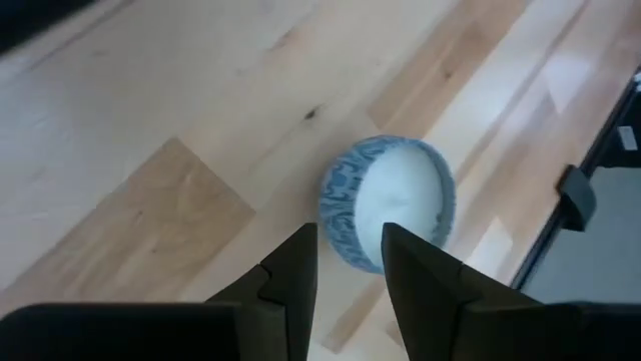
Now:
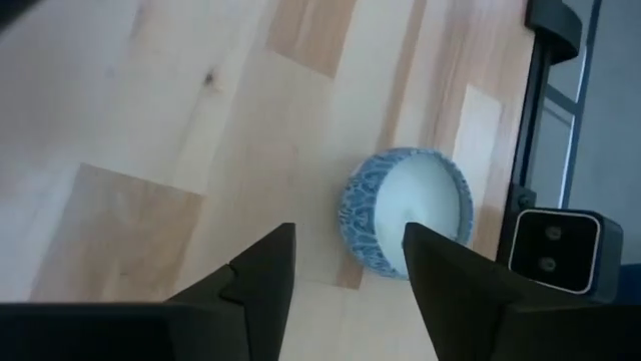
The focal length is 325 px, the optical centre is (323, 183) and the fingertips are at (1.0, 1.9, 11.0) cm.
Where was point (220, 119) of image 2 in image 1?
[303, 153]
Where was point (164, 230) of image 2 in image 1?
[209, 227]
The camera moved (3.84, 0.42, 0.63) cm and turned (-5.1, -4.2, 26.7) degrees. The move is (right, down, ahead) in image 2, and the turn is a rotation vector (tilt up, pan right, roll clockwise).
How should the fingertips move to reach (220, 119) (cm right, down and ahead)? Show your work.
Match in image 1: (303, 153)
Lens distortion: small
Corrected for the turn = (303, 153) rotated by (5.1, 4.2, -26.7) degrees = (308, 132)
Shift in x = 308 - 220 = 88 px
Pixels from centre = 308 - 323 = -15 px
Depth = (focal length * move right - pixels from centre * move ahead) / shift = (325 * 3.84 - (-15) * 0.63) / 88 = (1248 - (-9.45)) / 88 = 1257.45 / 88 = 14.3 cm
Right of the camera = (x - centre x) * depth / focal length = (220 - 323) * 14.3 / 325 = -4.5 cm
Down from the camera = (y - centre y) * depth / focal length = (119 - 183) * 14.3 / 325 = -2.8 cm
From the fingertips = (right, down, depth) - fingertips = (-4.5, -2.8, 14.3) - (1.0, 1.9, 11.0) = (-5.5, -4.7, 3.3) cm
Is that point where the fingertips would close? no
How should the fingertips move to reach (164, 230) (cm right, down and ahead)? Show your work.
Match in image 1: (209, 227)
Lens distortion: small
Corrected for the turn = (209, 227) rotated by (5.1, 4.2, -26.7) degrees = (260, 238)
Shift in x = 260 - 164 = 96 px
Pixels from centre = 260 - 323 = -63 px
Depth = (focal length * move right - pixels from centre * move ahead) / shift = (325 * 3.84 - (-63) * 0.63) / 96 = (1248 - (-39.69)) / 96 = 1287.69 / 96 = 13.4 cm
Right of the camera = (x - centre x) * depth / focal length = (164 - 323) * 13.4 / 325 = -6.6 cm
Down from the camera = (y - centre y) * depth / focal length = (230 - 183) * 13.4 / 325 = 1.9 cm
From the fingertips = (right, down, depth) - fingertips = (-6.6, 1.9, 13.4) - (1.0, 1.9, 11.0) = (-7.6, 0.0, 2.4) cm
Is that point where the fingertips would close? no
